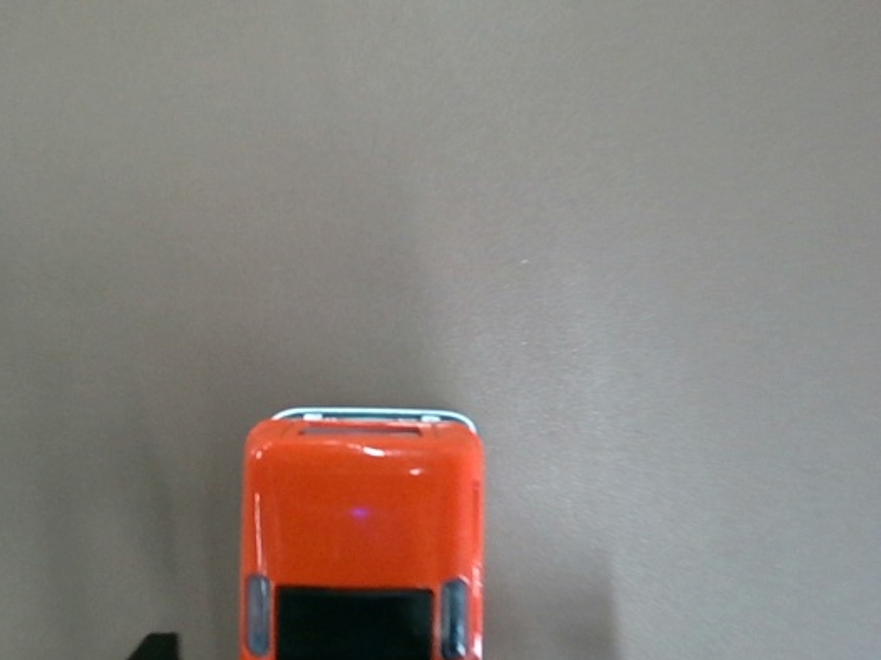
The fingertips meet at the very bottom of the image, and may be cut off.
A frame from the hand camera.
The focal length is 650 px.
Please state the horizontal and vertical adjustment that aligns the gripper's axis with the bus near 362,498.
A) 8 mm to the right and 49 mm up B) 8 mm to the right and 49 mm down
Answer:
A
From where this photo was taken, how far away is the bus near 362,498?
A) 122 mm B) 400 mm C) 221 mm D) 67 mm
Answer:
A
